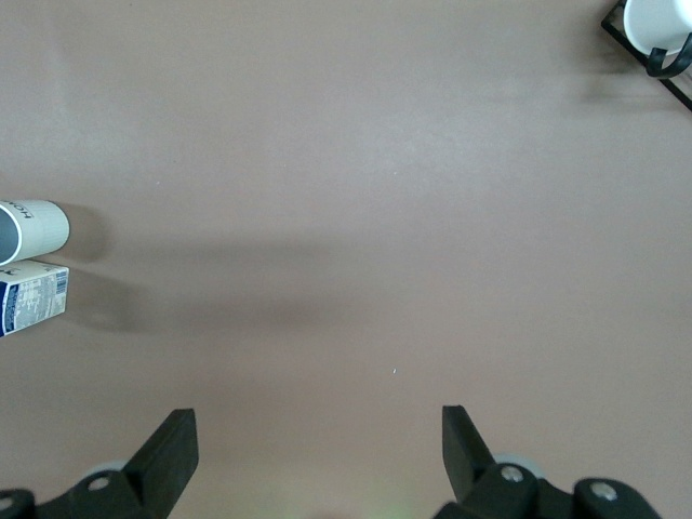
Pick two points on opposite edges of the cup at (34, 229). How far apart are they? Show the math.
Actual size ≈ 7.7 cm
Edge pixels: (34, 200), (34, 255)
Size in the image = 255 − 200 = 55 px
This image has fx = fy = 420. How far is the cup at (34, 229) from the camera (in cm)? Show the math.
Distance from the camera = focal length × actual size / size in the image = 420 × 7.7 / 55 = 58.8 cm
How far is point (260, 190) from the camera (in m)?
0.593
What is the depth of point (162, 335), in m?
0.636
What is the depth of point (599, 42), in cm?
54.5
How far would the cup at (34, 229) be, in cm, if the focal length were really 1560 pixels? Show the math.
Distance from the camera = focal length × actual size / size in the image = 1560 × 7.7 / 55 = 218.4 cm
